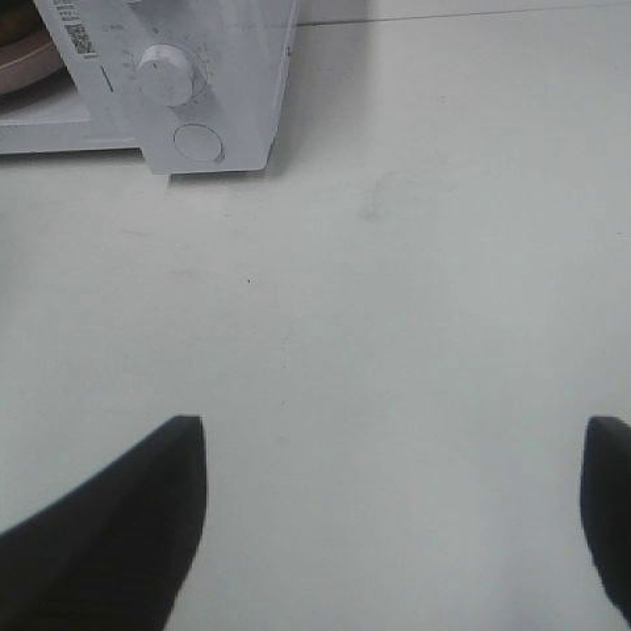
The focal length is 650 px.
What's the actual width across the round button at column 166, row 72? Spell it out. thirty-eight millimetres
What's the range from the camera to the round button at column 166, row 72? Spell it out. four hundred thirty-three millimetres
